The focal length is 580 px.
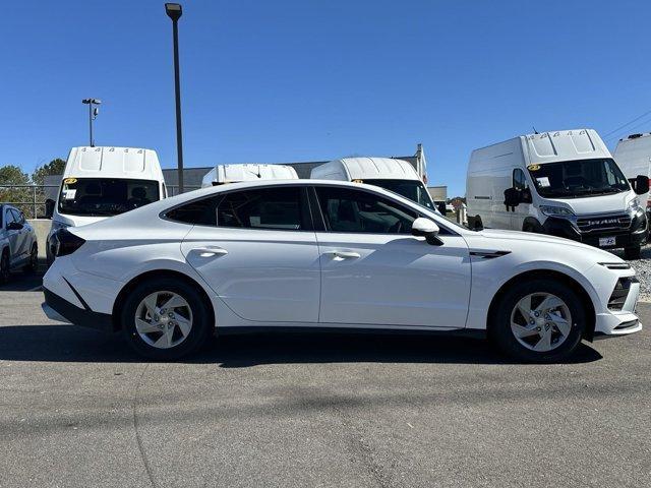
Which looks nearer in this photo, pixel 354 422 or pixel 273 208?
pixel 354 422

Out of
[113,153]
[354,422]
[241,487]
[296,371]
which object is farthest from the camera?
[113,153]

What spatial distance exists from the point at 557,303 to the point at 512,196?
7.88 metres

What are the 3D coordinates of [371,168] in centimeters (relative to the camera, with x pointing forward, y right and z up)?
(1245, 99, 163)

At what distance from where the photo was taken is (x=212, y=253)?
16.6 ft

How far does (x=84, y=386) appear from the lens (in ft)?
14.8

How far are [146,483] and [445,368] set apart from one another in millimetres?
2733

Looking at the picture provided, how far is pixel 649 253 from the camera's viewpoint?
13.2 m

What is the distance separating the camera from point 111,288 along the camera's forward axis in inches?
200

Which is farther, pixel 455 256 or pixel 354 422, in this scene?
pixel 455 256

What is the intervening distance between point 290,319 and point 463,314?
1.49 meters

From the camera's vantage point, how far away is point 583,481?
9.93 feet

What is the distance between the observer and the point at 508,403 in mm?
4117

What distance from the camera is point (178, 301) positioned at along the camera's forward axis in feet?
16.7

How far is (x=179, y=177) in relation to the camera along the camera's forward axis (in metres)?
12.9

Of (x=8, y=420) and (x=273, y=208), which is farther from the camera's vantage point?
(x=273, y=208)

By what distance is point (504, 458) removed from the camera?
10.8 feet

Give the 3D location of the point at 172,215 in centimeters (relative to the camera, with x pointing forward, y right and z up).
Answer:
(529, -140, 26)

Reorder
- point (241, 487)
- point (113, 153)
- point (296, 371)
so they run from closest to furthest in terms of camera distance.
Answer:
point (241, 487), point (296, 371), point (113, 153)

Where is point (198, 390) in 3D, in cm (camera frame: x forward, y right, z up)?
(441, -96, -112)

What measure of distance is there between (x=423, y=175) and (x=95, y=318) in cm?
1921

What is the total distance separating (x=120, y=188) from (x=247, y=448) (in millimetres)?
8419

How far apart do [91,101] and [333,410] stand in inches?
1509
